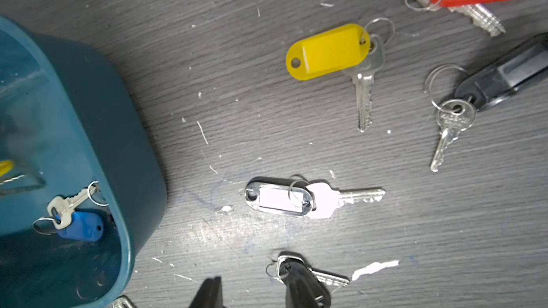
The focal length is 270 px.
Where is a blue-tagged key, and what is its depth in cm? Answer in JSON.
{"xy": [85, 228], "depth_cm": 21.9}
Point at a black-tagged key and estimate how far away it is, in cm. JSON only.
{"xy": [537, 59], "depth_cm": 12.8}
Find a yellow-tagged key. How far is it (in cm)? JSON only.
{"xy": [332, 51], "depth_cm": 15.8}
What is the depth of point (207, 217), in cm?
20.8
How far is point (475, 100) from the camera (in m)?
0.149
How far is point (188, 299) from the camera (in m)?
0.230
